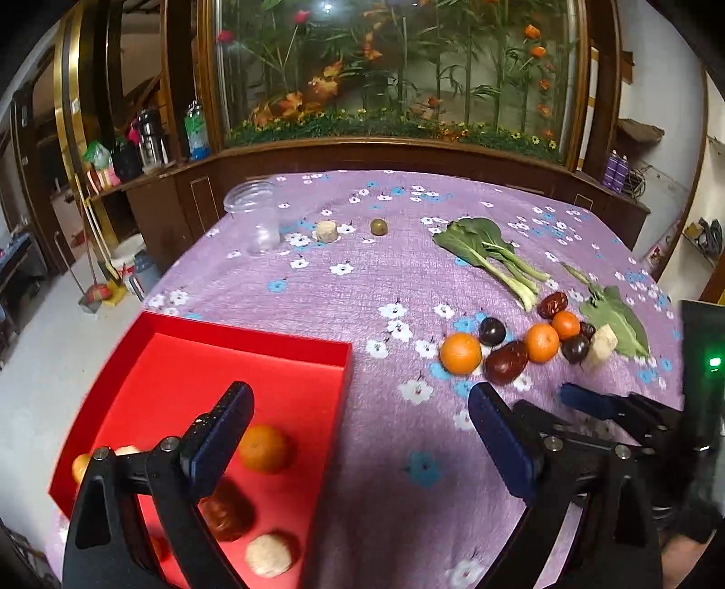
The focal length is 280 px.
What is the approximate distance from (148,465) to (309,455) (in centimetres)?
13.8

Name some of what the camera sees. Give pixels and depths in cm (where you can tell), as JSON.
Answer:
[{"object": "dark red fruit", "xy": [226, 512], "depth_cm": 11.7}, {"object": "small green fruit", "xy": [379, 226], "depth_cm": 38.2}, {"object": "beige chunk", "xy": [326, 231], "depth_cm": 36.6}, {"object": "clear plastic jar", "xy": [258, 222]}, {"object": "beige ball", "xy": [269, 555]}, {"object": "red tray", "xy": [254, 340], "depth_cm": 22.3}]

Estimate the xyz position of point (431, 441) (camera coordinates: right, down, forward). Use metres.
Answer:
(0.051, 0.099, 0.182)

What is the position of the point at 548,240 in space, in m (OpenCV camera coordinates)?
(0.329, -0.114, 0.402)

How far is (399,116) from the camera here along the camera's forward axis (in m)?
1.05

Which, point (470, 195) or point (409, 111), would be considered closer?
point (470, 195)

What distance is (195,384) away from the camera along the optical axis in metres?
0.21

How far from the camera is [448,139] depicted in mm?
1066

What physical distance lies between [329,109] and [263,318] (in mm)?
1187

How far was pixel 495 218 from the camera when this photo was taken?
17.57 inches

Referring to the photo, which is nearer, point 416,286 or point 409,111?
point 416,286

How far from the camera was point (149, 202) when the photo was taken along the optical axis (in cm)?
109.8

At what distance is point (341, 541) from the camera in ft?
0.42

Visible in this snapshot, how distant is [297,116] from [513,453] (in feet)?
4.50

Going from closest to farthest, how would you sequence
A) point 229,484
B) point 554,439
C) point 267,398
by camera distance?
point 554,439
point 229,484
point 267,398

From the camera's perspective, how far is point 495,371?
0.20 metres

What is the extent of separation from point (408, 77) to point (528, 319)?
122.7 centimetres

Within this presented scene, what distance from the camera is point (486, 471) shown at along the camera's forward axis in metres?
0.16
